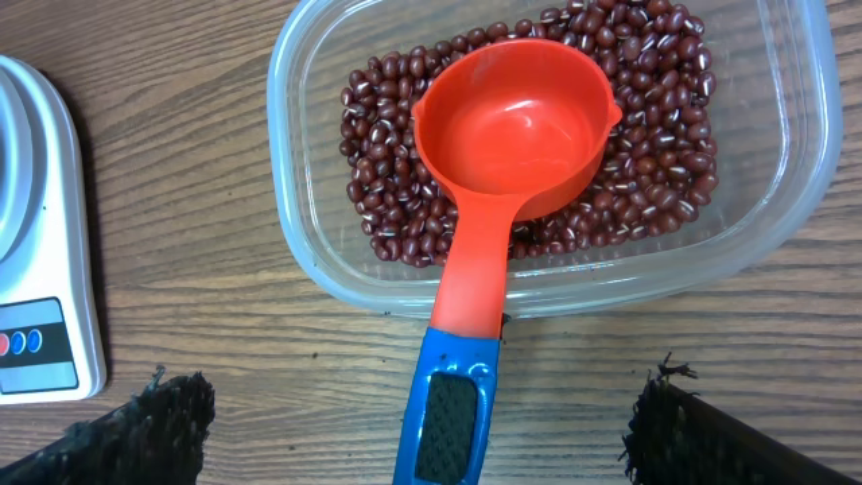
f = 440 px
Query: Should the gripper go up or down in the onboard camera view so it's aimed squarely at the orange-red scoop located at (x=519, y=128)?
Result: up
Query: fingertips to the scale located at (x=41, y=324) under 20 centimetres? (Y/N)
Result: N
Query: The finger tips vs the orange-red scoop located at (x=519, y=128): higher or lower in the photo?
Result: lower
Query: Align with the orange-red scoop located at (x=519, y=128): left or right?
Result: right
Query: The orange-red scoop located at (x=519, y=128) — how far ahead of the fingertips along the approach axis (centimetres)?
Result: 10.0 centimetres
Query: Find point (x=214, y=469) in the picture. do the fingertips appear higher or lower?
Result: higher
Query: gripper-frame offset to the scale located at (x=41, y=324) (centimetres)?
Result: 22.8 centimetres to the left / 7.9 centimetres down / 13.8 centimetres forward
